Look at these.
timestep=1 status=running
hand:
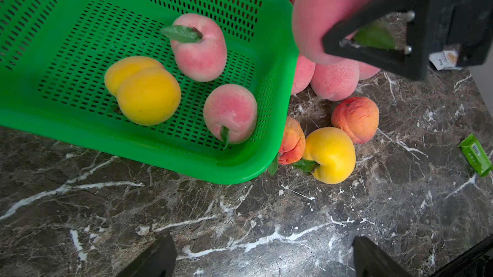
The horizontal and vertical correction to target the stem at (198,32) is 8.4 cm left and 9.7 cm up.
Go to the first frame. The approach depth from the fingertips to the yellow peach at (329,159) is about 16.4 cm.
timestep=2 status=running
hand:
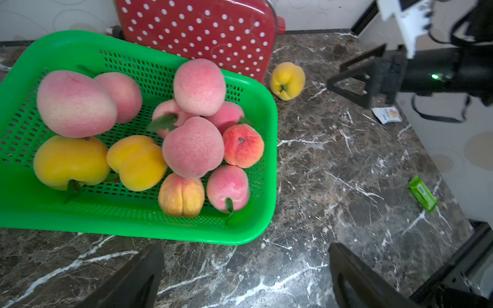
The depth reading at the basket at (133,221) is 21.6 cm.
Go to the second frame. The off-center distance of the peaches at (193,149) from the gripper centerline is 6.4 cm left.
